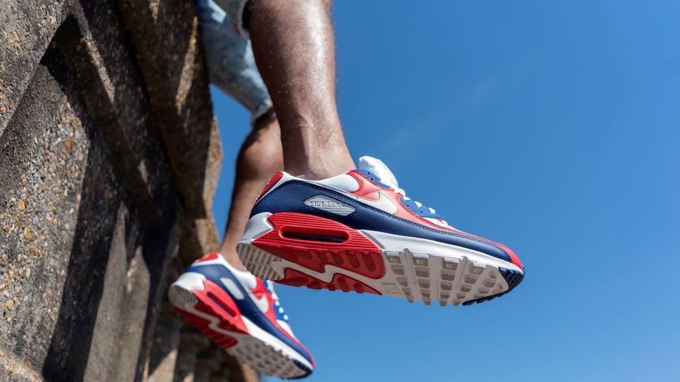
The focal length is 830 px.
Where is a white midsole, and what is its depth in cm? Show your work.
Location: (385, 244)
Edge pixels: (245, 232), (520, 269)
Apparent size = √((520 - 245)² + (269 - 232)²) = 277 px
True size ≈ 28.1 cm
Depth = focal length × true size / apparent size = 830 × 28.1 / 277 = 84.2 cm
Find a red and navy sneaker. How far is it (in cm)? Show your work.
Location: (369, 242)
Edge pixels: (251, 215), (522, 275)
Apparent size = √((522 - 251)² + (275 - 215)²) = 278 px
True size ≈ 28.8 cm
Depth = focal length × true size / apparent size = 830 × 28.8 / 278 = 86.0 cm
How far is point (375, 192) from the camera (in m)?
0.88
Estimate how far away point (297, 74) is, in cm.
89.7
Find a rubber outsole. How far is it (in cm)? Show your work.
Location: (395, 276)
Edge pixels: (244, 263), (515, 284)
Apparent size = √((515 - 244)² + (284 - 263)²) = 272 px
True size ≈ 28.1 cm
Depth = focal length × true size / apparent size = 830 × 28.1 / 272 = 85.7 cm
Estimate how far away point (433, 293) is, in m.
0.86
